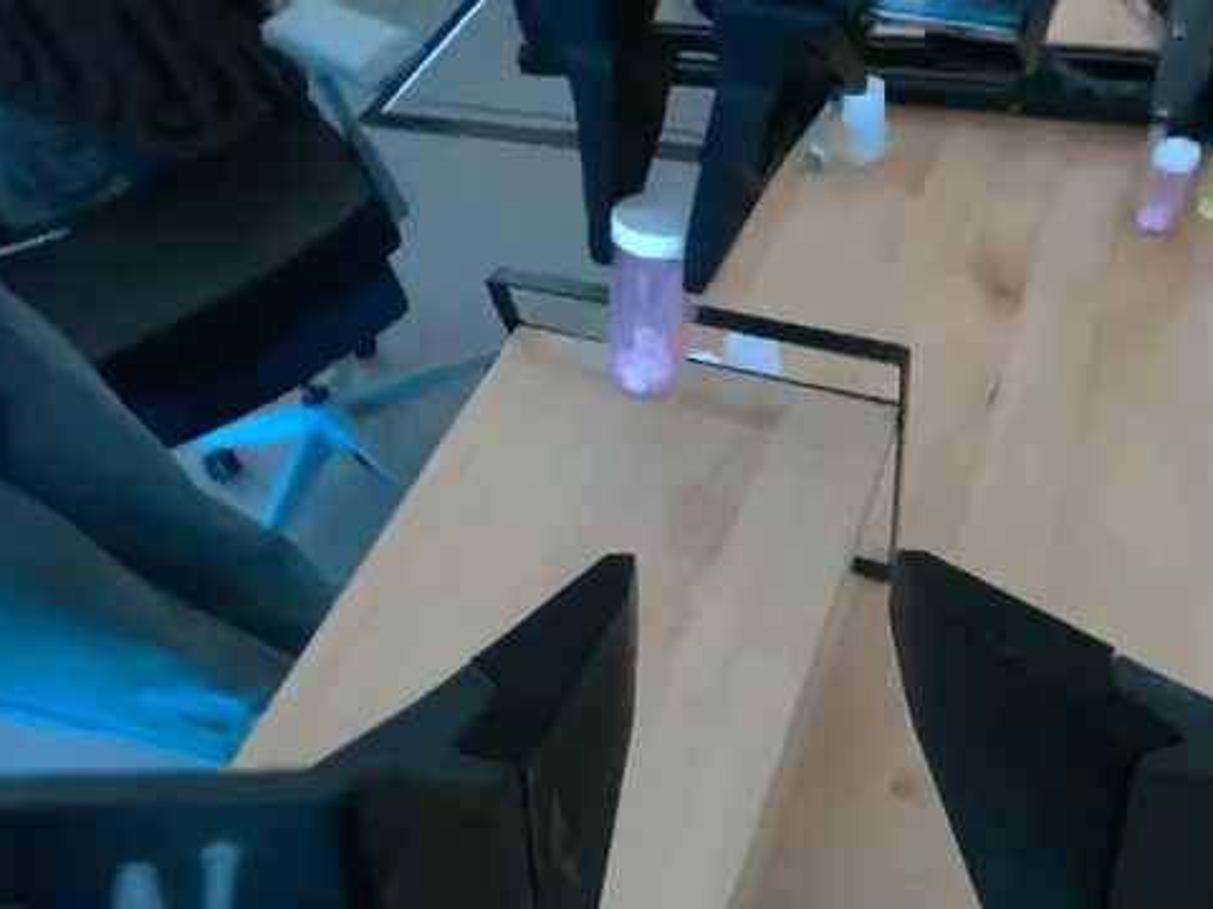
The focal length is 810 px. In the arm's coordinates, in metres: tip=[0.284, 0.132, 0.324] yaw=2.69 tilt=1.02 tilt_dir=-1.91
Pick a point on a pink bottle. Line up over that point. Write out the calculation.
Pink bottle: at (648, 299)
Going straight down, the gripper lands: below the image
Error right in the image ≈ -0.039 m
Error up in the image ≈ 0.137 m
Image right, in the arm's axes = (cos(yaw), sin(yaw)) = (cos(2.69), sin(2.69)) = (-0.900, 0.436)
Image up, in the arm's axes = (-sin(yaw), cos(yaw)) = (-0.436, -0.900)
Move = error right × image right + error up × image up = -0.039 × (-0.900, 0.436) + 0.137 × (-0.436, -0.900) = (-0.025, -0.140) m
Target = tip + move = (0.284, 0.132) + (-0.025, -0.140) = (0.259, -0.008) m
Distance to move = √((-0.025)² + (-0.140)²) = 0.142 m
Lined up before moving (within 0.02 m)? 0.142 ≥ 0.02, so no
